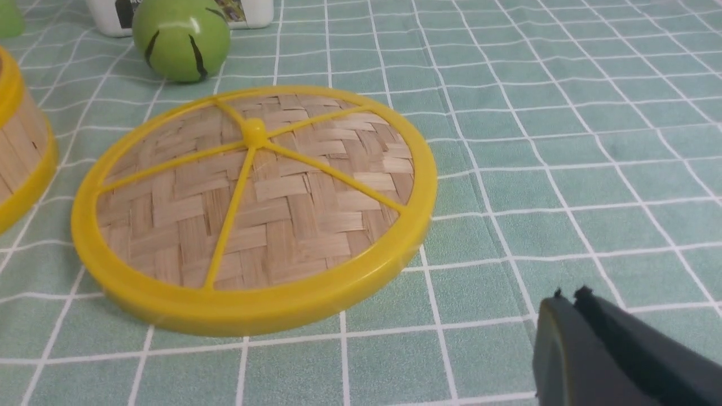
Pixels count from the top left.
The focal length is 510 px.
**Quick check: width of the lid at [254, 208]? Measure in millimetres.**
around 201 mm

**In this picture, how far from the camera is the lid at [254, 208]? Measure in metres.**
around 0.275 m

